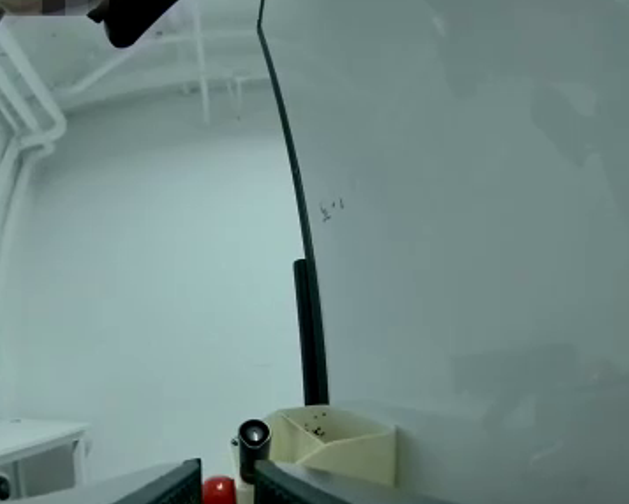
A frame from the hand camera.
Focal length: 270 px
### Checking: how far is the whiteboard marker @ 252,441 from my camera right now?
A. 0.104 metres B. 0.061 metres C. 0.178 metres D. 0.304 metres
A

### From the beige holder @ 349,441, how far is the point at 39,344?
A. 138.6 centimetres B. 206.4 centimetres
B

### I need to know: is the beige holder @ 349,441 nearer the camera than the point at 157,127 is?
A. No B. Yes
B

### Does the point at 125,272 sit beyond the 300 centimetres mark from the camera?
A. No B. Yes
A

